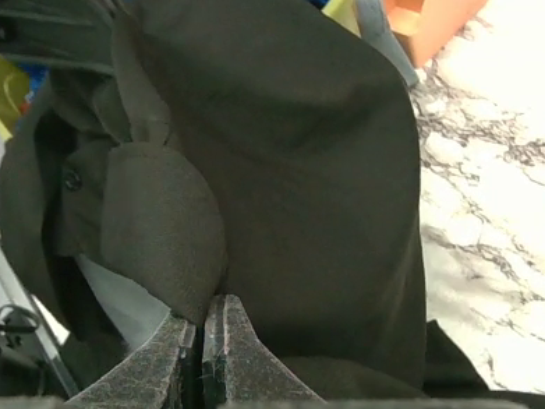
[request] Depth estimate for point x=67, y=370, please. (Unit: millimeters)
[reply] 500 millimeters
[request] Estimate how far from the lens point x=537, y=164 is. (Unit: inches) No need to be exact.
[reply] 17 inches
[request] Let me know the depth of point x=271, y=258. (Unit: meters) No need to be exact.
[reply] 0.23 meters
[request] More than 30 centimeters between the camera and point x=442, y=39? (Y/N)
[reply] Y
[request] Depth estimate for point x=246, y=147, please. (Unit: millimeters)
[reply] 262 millimeters
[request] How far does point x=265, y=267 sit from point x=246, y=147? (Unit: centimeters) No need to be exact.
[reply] 7 centimeters
